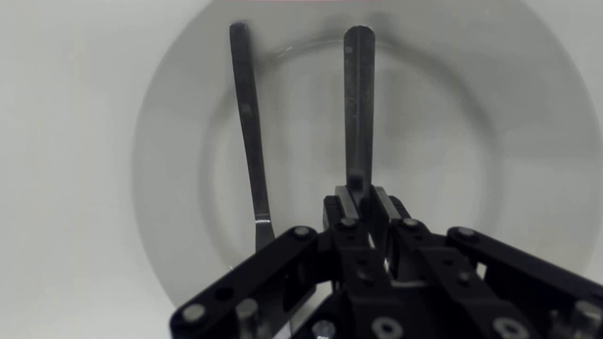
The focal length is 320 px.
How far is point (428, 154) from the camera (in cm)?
18.5
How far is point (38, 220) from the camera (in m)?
0.251
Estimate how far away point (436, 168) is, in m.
0.185
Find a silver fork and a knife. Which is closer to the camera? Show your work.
Silver fork: pixel (359, 103), depth ≈ 16.3 cm
Knife: pixel (249, 122), depth ≈ 18.5 cm
Comparison: 16.3 < 18.5
Closer to the camera: silver fork
